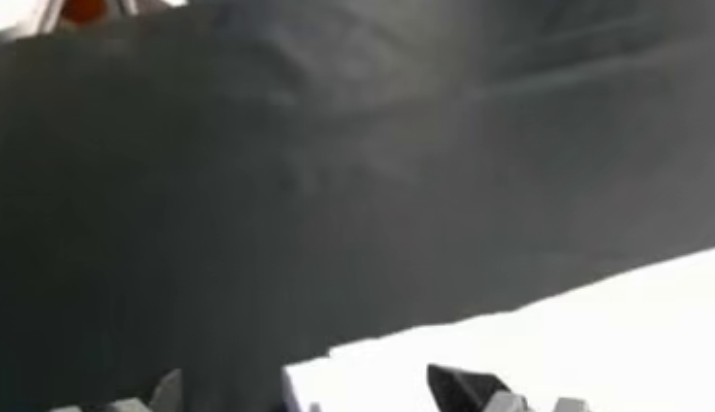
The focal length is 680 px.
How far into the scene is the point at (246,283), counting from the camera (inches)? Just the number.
13.9
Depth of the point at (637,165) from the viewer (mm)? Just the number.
414
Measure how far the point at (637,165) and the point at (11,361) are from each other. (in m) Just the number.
0.361
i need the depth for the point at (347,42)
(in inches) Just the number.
20.7
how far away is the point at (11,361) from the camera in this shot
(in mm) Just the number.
317
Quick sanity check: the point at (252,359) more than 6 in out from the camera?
Yes
